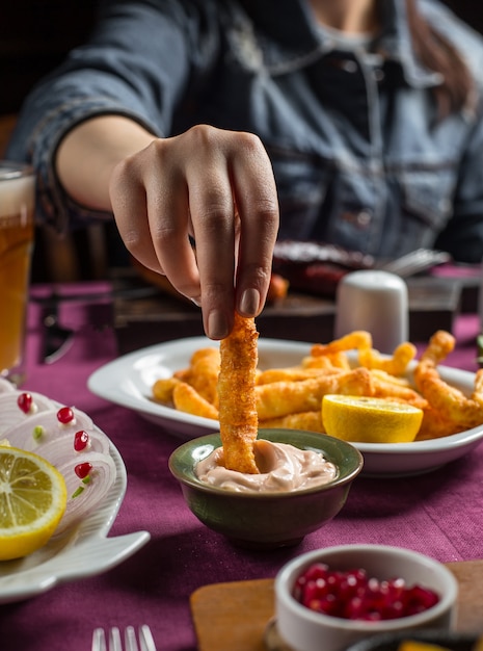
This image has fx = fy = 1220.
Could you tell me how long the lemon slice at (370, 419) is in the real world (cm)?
5.7cm
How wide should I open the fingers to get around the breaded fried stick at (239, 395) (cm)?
1.9cm
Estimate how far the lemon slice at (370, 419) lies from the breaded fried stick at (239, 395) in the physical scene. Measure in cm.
9.1cm
